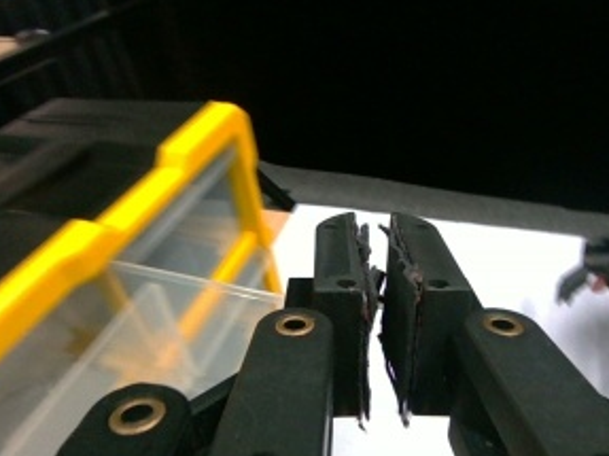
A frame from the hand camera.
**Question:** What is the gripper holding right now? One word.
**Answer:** Nothing

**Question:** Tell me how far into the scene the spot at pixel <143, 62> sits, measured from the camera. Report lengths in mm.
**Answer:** about 1451 mm

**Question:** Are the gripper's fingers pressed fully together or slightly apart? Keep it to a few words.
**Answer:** Slightly apart

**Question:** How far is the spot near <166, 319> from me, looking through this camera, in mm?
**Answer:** about 225 mm

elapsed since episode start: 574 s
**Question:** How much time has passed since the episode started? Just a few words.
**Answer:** 574 seconds

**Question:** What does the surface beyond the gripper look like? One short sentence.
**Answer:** It's a flat white surface with a dark background behind it.

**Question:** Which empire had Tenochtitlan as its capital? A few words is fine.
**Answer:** The Aztec Empire

